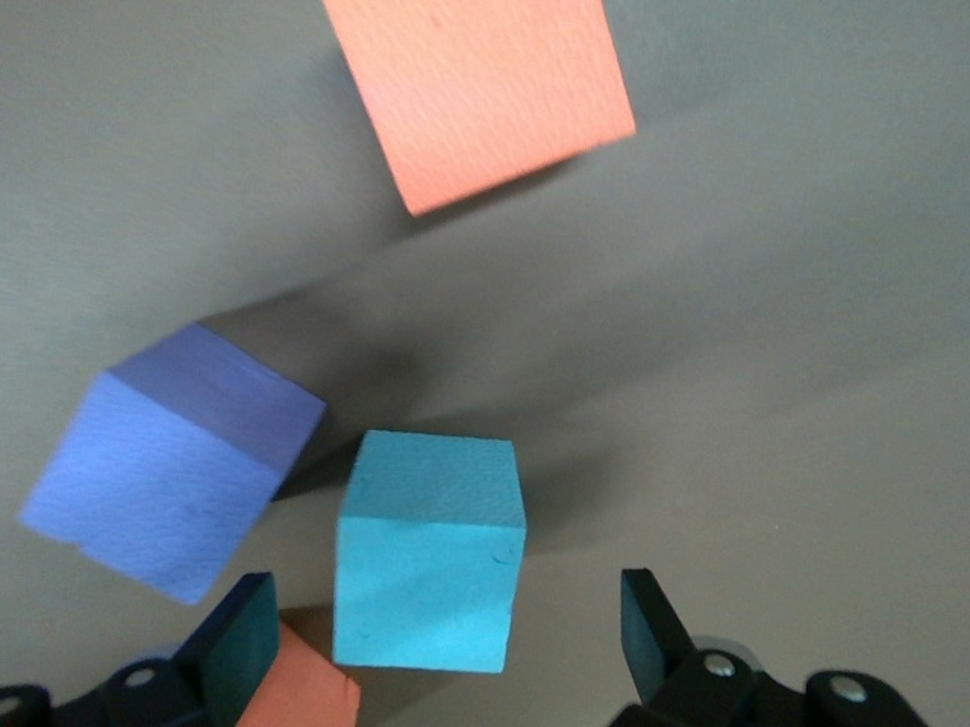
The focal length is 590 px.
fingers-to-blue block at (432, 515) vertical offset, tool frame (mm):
11 up
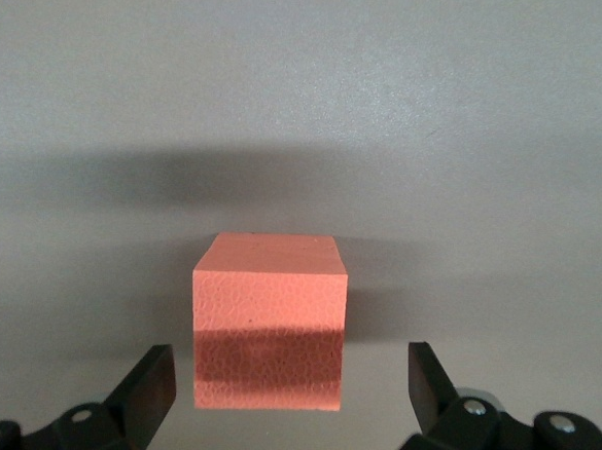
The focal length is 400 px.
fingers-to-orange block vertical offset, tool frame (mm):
27 up
